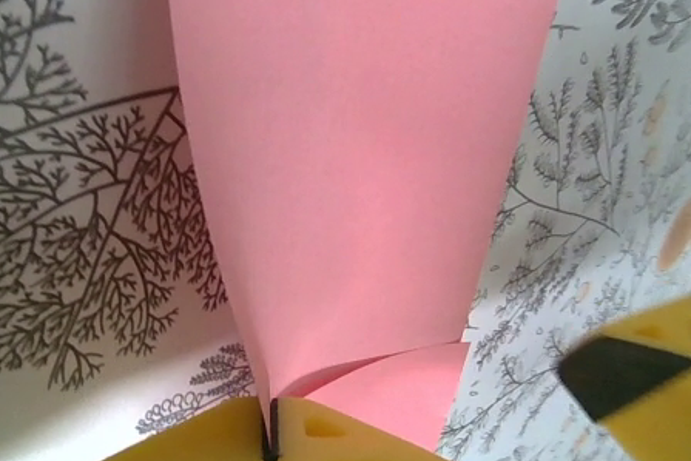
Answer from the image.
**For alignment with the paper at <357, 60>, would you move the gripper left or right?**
right

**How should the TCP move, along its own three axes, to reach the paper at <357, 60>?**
right by 15 mm; up by 50 mm; forward by 33 mm

